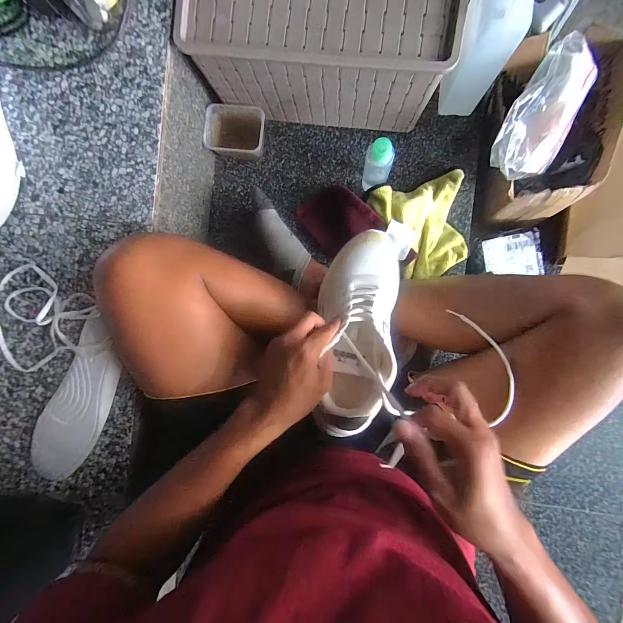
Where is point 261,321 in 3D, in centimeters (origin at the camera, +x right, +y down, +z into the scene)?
(-6.8, 1.3, 42.9)

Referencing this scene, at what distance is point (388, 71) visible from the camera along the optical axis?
0.438 m

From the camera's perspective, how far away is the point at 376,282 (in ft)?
1.366

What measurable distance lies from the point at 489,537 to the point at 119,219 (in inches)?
22.11

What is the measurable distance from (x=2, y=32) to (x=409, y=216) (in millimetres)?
676

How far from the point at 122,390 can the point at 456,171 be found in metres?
0.660

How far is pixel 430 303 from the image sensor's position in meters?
0.492

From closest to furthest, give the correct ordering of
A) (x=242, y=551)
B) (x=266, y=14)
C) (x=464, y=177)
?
(x=242, y=551) < (x=266, y=14) < (x=464, y=177)

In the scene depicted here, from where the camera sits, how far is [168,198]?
1.574 ft

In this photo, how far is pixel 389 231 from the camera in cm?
52.8

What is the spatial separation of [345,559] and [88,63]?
695 mm

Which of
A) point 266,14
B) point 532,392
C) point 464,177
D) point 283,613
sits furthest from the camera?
point 464,177

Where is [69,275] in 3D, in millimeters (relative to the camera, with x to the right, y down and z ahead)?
(-350, -53, 461)

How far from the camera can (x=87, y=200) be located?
45.8cm

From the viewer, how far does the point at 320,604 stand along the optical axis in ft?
0.737

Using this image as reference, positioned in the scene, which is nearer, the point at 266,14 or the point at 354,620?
the point at 354,620

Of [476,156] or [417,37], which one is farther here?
[476,156]

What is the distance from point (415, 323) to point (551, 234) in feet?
1.639

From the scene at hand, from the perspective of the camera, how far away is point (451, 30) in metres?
0.415

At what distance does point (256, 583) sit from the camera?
233 millimetres

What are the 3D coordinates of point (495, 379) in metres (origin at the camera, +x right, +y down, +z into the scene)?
(0.253, 0.093, 0.425)

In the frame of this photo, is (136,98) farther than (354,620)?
Yes

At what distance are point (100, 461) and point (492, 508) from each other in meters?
0.504
